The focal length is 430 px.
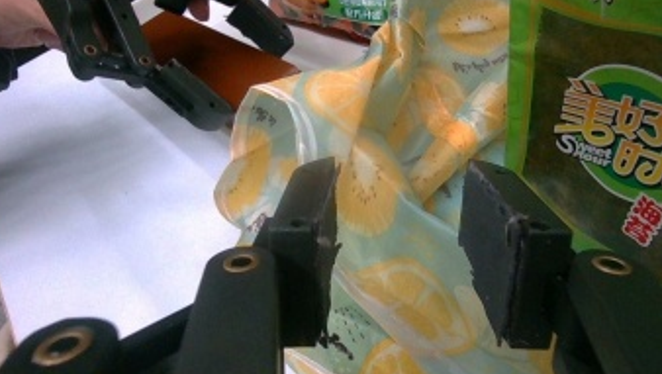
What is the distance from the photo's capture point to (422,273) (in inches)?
5.23

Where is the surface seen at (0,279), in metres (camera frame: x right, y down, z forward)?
(-0.221, 0.062, 0.299)

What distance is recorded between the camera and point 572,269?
0.07 meters

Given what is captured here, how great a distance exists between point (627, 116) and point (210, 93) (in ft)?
0.60

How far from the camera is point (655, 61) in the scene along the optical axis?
111 millimetres

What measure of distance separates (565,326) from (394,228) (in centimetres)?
7.2

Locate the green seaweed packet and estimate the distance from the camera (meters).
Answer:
(649,118), 0.121 meters

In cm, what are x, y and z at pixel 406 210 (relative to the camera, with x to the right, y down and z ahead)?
(2.4, 0.7, 13.5)

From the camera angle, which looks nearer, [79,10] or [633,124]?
[633,124]

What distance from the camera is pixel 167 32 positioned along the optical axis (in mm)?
330

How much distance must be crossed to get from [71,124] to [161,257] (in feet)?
0.71

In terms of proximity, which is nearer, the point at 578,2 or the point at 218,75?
the point at 578,2

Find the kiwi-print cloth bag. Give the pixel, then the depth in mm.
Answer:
[375,185], 147 mm

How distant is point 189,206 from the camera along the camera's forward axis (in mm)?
289

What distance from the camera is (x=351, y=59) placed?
33.7 centimetres

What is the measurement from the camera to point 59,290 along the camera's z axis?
0.908ft

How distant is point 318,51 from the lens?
1.173 feet

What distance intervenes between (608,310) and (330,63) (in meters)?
0.31

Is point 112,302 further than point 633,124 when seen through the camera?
Yes
